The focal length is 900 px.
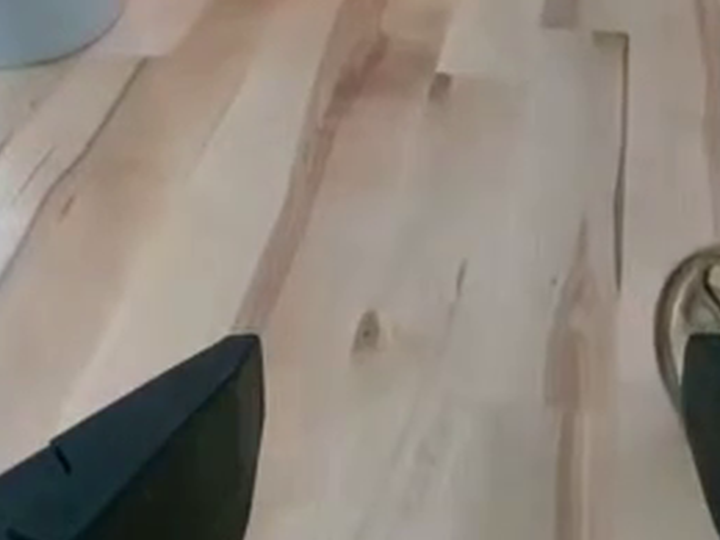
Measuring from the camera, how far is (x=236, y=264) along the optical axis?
33.8 centimetres

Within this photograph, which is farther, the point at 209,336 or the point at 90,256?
the point at 90,256

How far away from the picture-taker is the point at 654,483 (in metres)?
0.26

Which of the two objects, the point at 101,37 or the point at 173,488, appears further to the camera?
the point at 101,37

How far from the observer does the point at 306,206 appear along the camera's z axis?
35.7 cm

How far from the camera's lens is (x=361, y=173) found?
36.7 cm

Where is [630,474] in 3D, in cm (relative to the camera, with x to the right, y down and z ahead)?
(7.9, 6.0, 26.3)

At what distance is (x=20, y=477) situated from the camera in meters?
0.07

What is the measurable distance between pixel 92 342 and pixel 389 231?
0.374ft

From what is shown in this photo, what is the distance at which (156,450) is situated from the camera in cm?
7.5

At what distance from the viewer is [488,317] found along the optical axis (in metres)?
0.31

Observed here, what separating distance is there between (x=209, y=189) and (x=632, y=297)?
0.566 feet

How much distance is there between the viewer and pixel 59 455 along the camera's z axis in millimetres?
75

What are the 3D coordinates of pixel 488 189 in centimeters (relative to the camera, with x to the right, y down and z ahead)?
(5.1, -3.2, 35.4)

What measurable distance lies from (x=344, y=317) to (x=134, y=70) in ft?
0.64

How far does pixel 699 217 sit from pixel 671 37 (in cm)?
12.5

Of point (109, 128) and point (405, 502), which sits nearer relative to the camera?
point (405, 502)

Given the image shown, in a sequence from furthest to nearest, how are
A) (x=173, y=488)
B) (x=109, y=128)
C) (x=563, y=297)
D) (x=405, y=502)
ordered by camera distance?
(x=109, y=128) → (x=563, y=297) → (x=405, y=502) → (x=173, y=488)

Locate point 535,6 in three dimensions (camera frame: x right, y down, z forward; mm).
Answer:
(89, -134, 444)

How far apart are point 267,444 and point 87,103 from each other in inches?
8.39

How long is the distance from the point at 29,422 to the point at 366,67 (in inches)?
8.62

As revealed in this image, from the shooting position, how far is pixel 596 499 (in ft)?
0.85

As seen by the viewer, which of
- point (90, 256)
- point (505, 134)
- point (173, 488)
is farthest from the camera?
point (505, 134)
